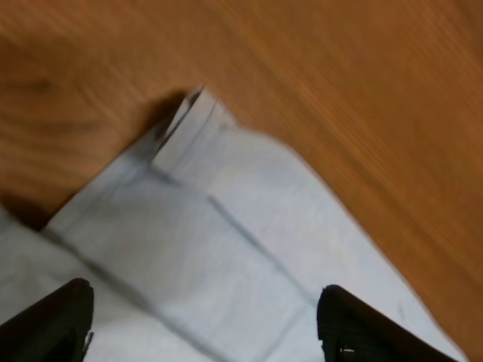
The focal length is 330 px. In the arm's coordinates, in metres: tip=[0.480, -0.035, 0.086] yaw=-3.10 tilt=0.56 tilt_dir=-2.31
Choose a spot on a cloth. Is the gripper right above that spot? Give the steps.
Cloth: pixel (208, 235)
Spot straight below the gripper: (138, 231)
Offset right in the image ≈ 0.042 m
Offset up in the image ≈ -0.006 m
Image right, in the arm's axes = (cos(yaw), sin(yaw)) = (cos(-3.10), sin(-3.10)) = (-0.999, -0.042)
Image up, in the arm's axes = (-sin(yaw), cos(yaw)) = (0.042, -0.999)
Move = offset right × image right + offset up × image up = 0.042 × (-0.999, -0.042) + (-0.006) × (0.042, -0.999) = (-0.042, 0.004) m
New position = tip + move = (0.480, -0.035) + (-0.042, 0.004) = (0.438, -0.031) m
Distance to move = √((-0.042)² + 0.004²) = 0.042 m
Lined up (within 0.02 m)? 0.042 ≥ 0.02, so no
